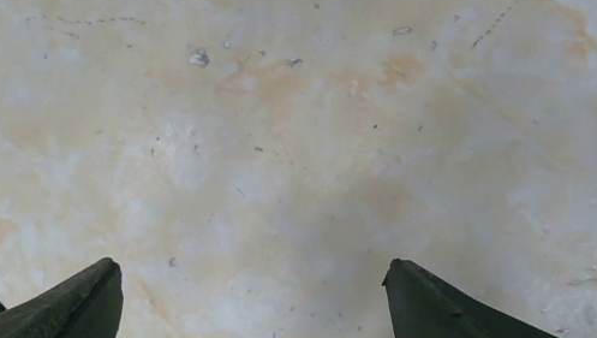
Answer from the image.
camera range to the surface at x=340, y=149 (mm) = 205
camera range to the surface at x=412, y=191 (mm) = 197
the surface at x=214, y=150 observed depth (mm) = 222
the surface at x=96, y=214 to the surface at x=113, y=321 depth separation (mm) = 105
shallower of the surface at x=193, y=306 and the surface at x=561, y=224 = surface at x=561, y=224
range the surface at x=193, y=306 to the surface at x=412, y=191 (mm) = 107
